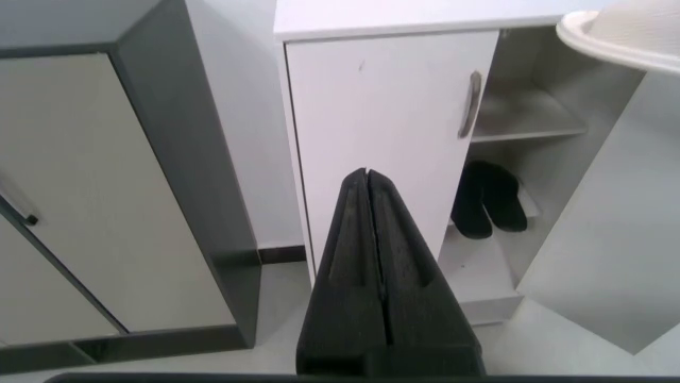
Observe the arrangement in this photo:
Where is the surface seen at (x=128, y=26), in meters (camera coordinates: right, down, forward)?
(-0.252, -0.205, 0.427)

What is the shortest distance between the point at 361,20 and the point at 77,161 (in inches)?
16.67

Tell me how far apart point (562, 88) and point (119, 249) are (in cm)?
87.7

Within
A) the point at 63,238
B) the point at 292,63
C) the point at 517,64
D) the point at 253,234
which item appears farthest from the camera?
the point at 253,234

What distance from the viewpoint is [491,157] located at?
90.0 cm

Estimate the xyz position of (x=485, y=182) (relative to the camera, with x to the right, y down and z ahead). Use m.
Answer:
(0.346, -0.030, 0.816)

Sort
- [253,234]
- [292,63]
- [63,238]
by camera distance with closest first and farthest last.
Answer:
[292,63] < [63,238] < [253,234]

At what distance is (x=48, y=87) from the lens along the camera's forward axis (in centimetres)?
41.3

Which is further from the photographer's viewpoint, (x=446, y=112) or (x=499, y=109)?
(x=499, y=109)

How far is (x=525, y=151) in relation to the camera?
0.82m

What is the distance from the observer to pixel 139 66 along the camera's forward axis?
0.44 m

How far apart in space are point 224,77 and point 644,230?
0.83m

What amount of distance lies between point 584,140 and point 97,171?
0.80 m

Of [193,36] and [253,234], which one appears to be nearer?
[193,36]

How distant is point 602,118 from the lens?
1.892 ft

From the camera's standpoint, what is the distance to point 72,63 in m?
0.39

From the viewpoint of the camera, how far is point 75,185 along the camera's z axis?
0.52 meters

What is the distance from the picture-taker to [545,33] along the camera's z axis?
0.71 m

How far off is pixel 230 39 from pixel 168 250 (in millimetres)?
412

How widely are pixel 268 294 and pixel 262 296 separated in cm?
1.7

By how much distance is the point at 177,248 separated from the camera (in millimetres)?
624

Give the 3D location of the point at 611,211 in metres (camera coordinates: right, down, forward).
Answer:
(0.491, 0.028, 0.621)

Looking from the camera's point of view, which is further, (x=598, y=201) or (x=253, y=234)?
(x=253, y=234)
